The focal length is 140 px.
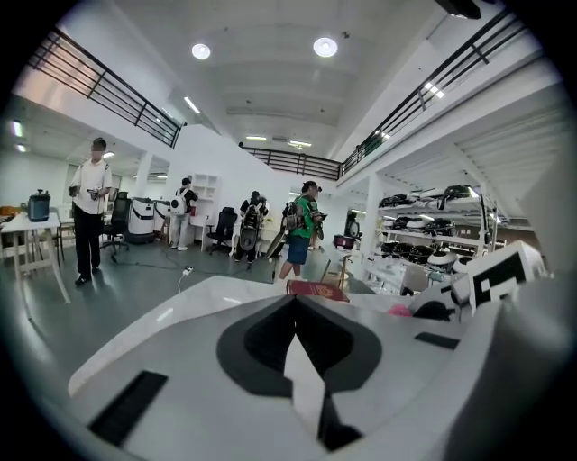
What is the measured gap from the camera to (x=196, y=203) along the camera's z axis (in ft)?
10.624

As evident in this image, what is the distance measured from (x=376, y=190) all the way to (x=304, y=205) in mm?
1836

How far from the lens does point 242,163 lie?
3.305 meters

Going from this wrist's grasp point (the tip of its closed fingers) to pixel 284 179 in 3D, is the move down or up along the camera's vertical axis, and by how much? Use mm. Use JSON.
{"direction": "up", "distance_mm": 1400}

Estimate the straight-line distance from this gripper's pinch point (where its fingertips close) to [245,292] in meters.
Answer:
0.467

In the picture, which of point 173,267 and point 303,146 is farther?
point 303,146

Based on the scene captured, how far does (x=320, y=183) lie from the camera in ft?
16.551

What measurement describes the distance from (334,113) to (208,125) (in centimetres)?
566.3

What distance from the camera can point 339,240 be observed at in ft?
6.973

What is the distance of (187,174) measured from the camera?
10.251ft

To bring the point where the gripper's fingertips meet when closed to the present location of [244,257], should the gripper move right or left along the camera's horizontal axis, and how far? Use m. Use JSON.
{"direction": "left", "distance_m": 1.156}

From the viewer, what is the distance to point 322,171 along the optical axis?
5096 millimetres

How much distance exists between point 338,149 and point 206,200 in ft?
20.033

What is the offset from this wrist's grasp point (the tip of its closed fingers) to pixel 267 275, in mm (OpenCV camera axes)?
(-475, 814, 2348)

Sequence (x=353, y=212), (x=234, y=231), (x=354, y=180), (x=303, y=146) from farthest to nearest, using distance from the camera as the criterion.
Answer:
(x=303, y=146), (x=353, y=212), (x=354, y=180), (x=234, y=231)

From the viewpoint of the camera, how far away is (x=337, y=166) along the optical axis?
16.866 ft

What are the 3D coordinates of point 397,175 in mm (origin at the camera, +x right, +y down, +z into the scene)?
(2647, -1367, 2804)

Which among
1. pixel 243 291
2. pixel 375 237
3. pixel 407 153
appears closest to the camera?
pixel 243 291

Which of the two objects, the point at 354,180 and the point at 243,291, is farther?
the point at 354,180

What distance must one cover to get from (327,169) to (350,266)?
12.344 feet

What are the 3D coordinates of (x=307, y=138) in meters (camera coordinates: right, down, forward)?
(0.869, -5.067, 6.716)

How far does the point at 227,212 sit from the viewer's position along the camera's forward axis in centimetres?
332.8

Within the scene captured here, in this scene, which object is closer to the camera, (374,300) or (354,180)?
(374,300)

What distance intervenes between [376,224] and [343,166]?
3559 millimetres

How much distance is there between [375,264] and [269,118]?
7.343m

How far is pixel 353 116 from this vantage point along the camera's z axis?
3933 millimetres

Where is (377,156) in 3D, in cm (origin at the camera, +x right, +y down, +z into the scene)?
(175.5, -151.0, 234.5)
